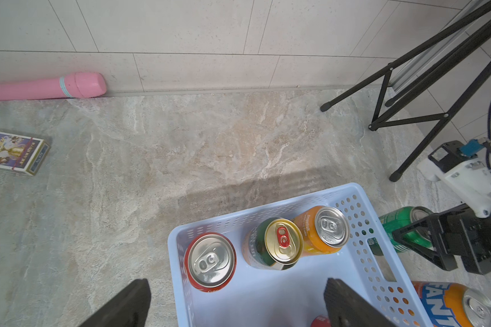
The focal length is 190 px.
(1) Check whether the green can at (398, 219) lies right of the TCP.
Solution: Yes
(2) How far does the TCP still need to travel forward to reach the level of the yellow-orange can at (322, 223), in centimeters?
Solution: 14.1 cm
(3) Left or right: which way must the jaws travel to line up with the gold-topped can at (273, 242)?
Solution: Right
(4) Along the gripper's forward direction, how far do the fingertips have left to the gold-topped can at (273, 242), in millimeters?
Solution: 115 mm
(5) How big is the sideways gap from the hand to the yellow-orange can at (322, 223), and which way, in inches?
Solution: Right: 4.5 in
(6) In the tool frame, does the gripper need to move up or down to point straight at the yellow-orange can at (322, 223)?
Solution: Down
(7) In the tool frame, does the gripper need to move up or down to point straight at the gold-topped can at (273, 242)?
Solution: Down
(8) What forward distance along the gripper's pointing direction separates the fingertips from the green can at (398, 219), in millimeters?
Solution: 181 mm
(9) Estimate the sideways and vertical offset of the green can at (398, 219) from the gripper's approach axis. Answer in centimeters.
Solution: Right: 25.7 cm, then down: 10.5 cm
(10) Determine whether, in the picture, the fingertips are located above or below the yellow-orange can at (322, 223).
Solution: Below
